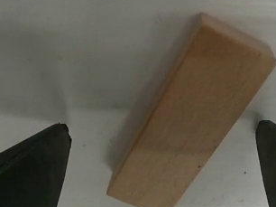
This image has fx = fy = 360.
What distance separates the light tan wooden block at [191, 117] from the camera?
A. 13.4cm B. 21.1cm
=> A
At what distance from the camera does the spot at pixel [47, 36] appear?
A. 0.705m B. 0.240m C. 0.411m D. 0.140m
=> D
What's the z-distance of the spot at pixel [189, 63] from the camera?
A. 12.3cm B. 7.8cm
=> A
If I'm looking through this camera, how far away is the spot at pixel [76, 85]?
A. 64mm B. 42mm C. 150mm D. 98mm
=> C
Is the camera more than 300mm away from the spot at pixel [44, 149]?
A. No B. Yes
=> A
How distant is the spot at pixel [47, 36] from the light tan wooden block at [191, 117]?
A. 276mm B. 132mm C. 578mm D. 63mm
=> D
